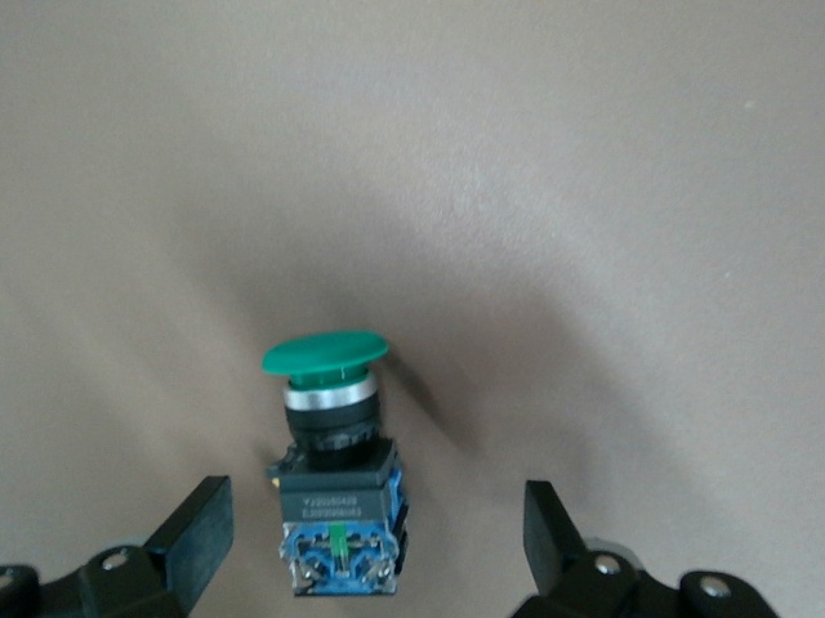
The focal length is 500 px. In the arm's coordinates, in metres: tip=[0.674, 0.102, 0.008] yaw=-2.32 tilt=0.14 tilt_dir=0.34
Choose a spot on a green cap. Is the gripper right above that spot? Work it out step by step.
Green cap: pixel (325, 359)
Spot straight below the gripper: (382, 492)
Gap right in the picture: about -0.012 m
Gap up in the picture: about 0.047 m
Picture right, in the arm's axes = (cos(yaw), sin(yaw)) = (cos(-2.32), sin(-2.32)) = (-0.681, -0.732)
Picture up, in the arm's axes = (-sin(yaw), cos(yaw)) = (0.732, -0.681)
Move = gap right * picture right + gap up * picture up = -0.012 * (-0.681, -0.732) + 0.047 * (0.732, -0.681) = (0.043, -0.023) m
Target = tip + move = (0.674, 0.102) + (0.043, -0.023) = (0.717, 0.079) m
Length of the move = sqrt(0.043^2 + (-0.023)^2) = 0.049 m
Lined up (within 0.02 m)? 0.049 >= 0.02, so no
